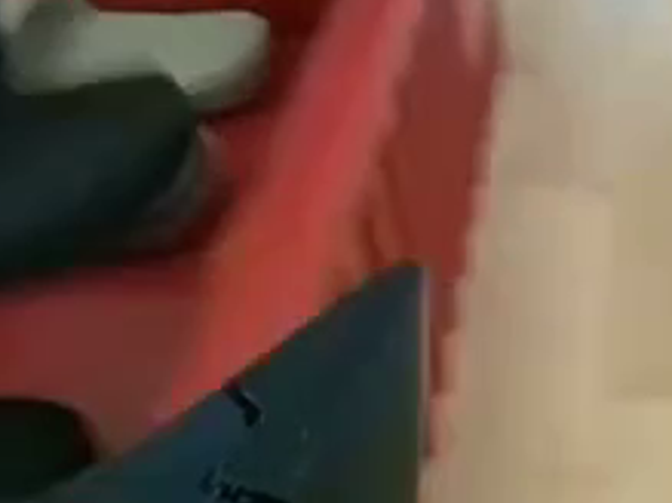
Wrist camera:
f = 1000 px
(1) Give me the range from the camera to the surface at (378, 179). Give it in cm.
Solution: It's roughly 25.2 centimeters from the lens.
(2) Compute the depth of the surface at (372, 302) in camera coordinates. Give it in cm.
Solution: About 9.7 centimeters from the camera.
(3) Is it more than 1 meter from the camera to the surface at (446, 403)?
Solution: No
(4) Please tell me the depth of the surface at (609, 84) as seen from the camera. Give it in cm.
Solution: The surface at (609, 84) sits about 55.7 centimeters away.
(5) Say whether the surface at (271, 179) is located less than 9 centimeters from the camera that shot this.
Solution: No
